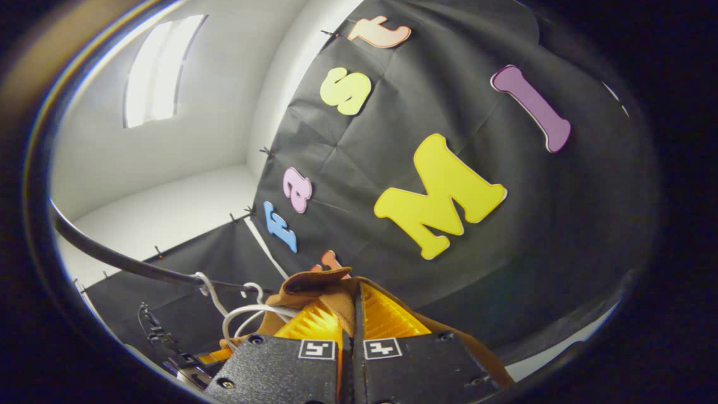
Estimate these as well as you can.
Of the point at (510, 135) and the point at (248, 150), the more remote from the camera is the point at (248, 150).
Looking through the camera, the point at (443, 319) is about 560 mm away.
The distance from the camera to the point at (325, 60) is 692 mm.
Of the point at (430, 83) and the point at (391, 250), the camera is closer to the point at (430, 83).
The point at (213, 175) appears at a camera distance of 1907 mm.
